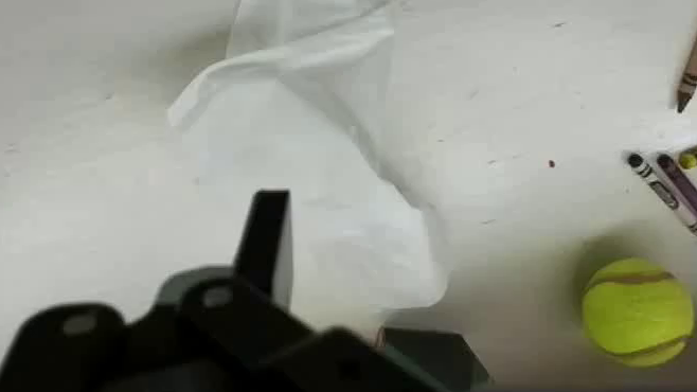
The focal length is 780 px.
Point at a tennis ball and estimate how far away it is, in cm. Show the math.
Pixel: (636, 301)
Edges: (609, 354), (666, 270)
Size in pixels = √((666 - 609)² + (354 - 270)²) = 102 px
True size ≈ 6.0 cm
Depth = focal length × true size / size in pixels = 780 × 6.0 / 102 = 45.9 cm
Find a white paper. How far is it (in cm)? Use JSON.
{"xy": [279, 112], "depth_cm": 36.7}
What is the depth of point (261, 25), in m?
0.384
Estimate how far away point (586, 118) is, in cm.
45.7
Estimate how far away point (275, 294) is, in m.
0.128
